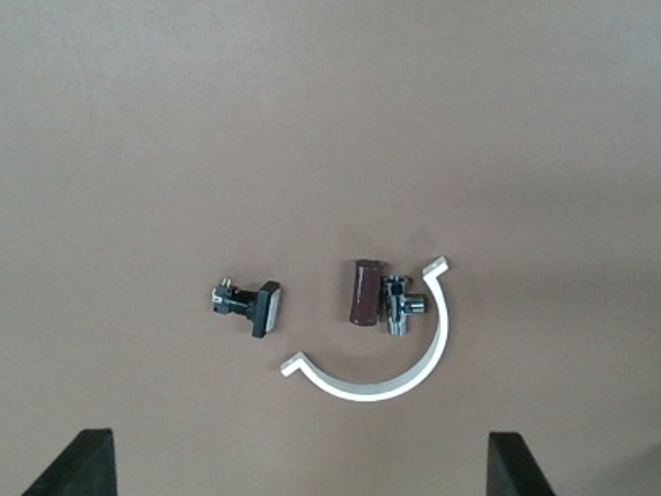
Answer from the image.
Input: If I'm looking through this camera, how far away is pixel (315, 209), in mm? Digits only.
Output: 623
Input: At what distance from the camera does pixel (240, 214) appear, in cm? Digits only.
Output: 62.8
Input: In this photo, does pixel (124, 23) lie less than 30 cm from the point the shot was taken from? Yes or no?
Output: No.
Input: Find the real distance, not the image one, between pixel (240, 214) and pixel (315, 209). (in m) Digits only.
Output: 0.075
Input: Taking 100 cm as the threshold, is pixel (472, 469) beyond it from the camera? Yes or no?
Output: No.
